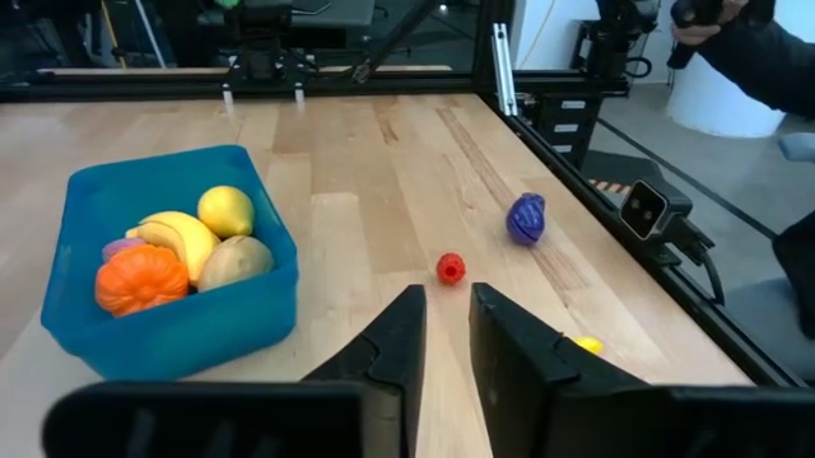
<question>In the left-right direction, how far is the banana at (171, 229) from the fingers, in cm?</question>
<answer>left: 19.1 centimetres</answer>
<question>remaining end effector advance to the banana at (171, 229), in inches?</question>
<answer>7.6 inches</answer>
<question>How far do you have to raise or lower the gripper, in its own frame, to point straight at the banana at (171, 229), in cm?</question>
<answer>down: 4.6 centimetres</answer>
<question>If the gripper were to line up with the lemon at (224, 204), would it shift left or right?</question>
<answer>left</answer>
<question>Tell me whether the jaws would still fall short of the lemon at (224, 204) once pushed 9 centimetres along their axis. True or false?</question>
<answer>true</answer>
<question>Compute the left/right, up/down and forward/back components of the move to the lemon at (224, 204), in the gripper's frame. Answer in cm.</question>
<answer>left: 15.9 centimetres, down: 3.4 centimetres, forward: 21.7 centimetres</answer>
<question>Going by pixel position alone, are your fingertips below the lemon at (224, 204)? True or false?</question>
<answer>true</answer>
